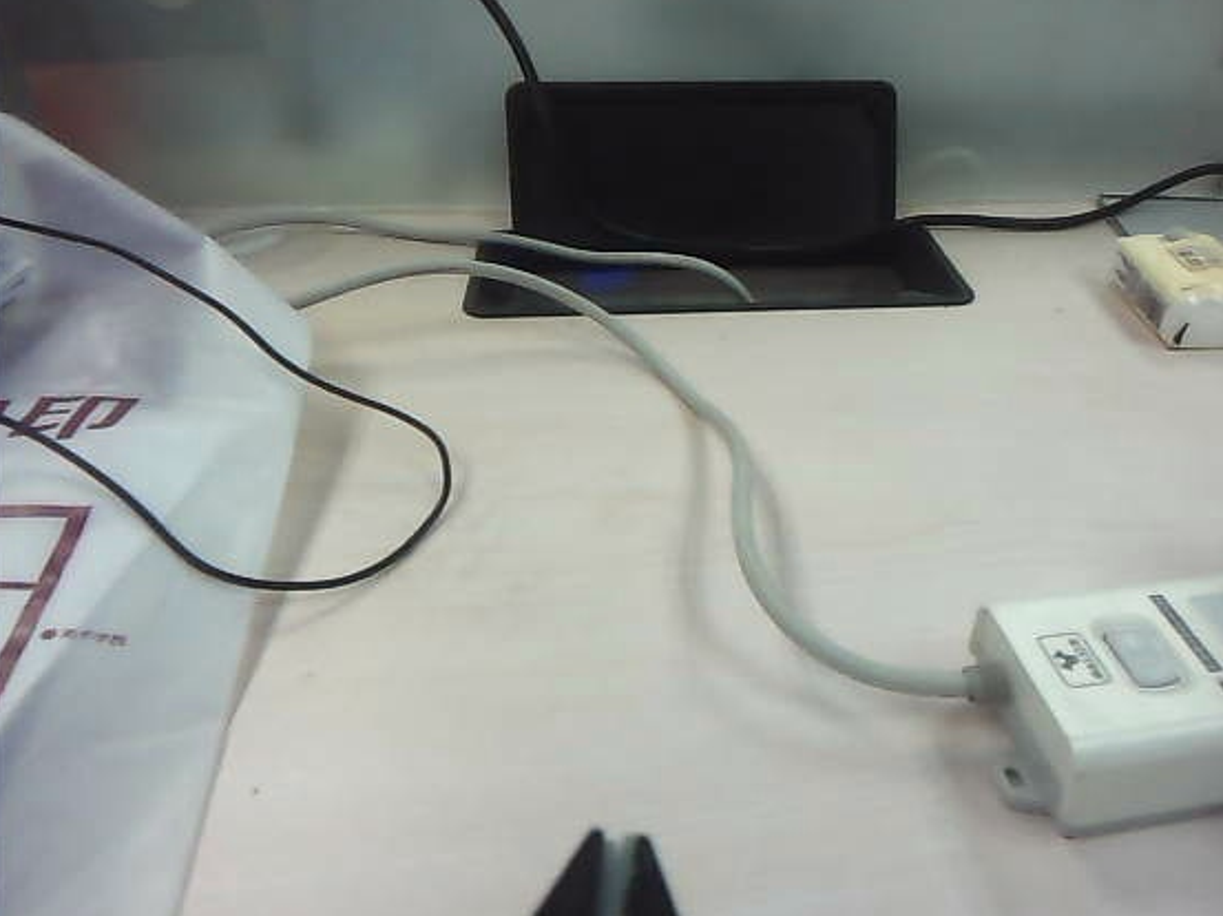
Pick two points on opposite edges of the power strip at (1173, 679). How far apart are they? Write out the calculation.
Real size ≈ 5.8 cm
Opposite edges: (1156, 587), (1198, 810)
Size in the image = sqrt((1198 - 1156)^2 + (810 - 587)^2) = 227 px
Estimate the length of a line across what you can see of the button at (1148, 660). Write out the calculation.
Real size ≈ 2.2 cm
Opposite edges: (1119, 619), (1168, 687)
Size in the image = sqrt((1168 - 1119)^2 + (687 - 619)^2) = 84 px
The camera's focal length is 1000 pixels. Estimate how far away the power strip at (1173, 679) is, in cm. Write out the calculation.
Distance = focal length * real size / size in the image = 1000 * 5.8 / 227 = 25.6 cm
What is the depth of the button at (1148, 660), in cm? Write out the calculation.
Distance = focal length * real size / size in the image = 1000 * 2.2 / 84 = 26.2 cm
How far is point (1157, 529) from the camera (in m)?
0.363
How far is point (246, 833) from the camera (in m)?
0.253
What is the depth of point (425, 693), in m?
0.292
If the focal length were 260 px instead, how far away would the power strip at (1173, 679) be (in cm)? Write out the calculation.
Distance = focal length * real size / size in the image = 260 * 5.8 / 227 = 6.6 cm
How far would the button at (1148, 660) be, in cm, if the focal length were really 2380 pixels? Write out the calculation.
Distance = focal length * real size / size in the image = 2380 * 2.2 / 84 = 62.3 cm
